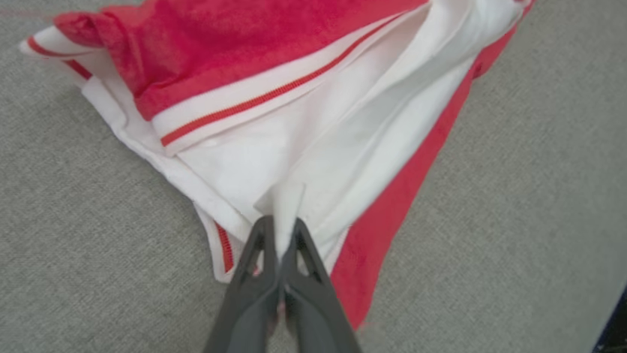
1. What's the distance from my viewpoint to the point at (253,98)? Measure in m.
Approx. 0.157 metres.
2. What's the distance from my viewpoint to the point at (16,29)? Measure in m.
Approx. 0.164 metres.
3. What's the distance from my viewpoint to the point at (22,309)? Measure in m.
Approx. 0.122 metres.
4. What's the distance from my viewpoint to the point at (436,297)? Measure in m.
Approx. 0.162 metres.
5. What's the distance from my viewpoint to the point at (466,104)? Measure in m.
Approx. 0.197 metres.
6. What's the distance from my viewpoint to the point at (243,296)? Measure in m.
Approx. 0.074 metres.
